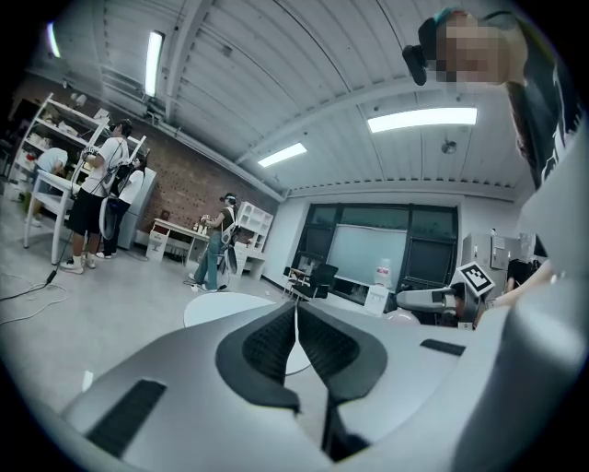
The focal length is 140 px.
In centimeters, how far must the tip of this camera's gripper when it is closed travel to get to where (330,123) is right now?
243.0

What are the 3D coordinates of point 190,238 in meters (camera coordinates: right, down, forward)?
(-2.466, 0.061, 2.814)

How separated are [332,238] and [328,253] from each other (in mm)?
412

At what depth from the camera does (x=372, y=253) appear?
108.30 inches

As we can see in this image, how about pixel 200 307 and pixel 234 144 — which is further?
pixel 234 144

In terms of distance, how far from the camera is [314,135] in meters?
2.062

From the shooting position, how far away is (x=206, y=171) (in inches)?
115.34

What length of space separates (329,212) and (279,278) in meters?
2.289

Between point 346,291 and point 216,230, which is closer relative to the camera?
point 216,230

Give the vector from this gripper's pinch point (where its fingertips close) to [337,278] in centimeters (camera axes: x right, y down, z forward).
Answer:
(96.3, 94.6, 296.1)

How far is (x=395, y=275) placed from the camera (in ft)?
7.563

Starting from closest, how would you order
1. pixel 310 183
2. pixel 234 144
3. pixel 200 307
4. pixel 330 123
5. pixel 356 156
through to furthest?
pixel 200 307
pixel 330 123
pixel 356 156
pixel 234 144
pixel 310 183

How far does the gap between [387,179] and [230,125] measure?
3.359 meters

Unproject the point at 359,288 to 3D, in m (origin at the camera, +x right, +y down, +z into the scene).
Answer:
(1.364, 1.116, 2.712)

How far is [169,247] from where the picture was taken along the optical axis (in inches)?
96.51

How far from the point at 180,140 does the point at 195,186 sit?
3.717 feet

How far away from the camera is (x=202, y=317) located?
0.377m

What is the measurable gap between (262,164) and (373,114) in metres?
2.195

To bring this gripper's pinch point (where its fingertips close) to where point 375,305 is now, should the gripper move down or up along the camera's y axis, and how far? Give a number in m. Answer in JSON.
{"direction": "down", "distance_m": 1.037}

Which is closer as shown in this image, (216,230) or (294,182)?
(216,230)

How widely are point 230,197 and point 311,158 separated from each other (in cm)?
178.9

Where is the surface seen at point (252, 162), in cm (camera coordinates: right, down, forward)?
(-112.4, -192.6, 334.2)

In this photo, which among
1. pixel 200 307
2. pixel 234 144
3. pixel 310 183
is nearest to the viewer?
pixel 200 307

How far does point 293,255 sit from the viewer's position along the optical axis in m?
3.906

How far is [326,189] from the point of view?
137.11 inches

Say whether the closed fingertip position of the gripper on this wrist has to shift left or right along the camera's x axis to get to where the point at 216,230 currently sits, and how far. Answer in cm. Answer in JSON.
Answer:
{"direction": "left", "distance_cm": 124.5}

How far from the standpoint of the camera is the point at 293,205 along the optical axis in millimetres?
4279
